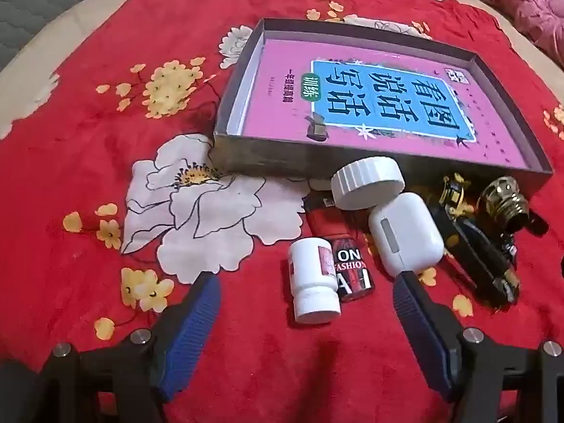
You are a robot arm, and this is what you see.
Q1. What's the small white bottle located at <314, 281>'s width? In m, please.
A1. 0.026m wide.

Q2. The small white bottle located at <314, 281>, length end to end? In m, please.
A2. Around 0.051m long.

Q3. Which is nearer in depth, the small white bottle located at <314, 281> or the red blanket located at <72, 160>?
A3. Pretty sure it's the small white bottle.

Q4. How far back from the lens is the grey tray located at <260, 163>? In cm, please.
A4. 21.1cm from the camera.

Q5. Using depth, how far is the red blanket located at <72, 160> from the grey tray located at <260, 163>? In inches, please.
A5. About 6.7in apart.

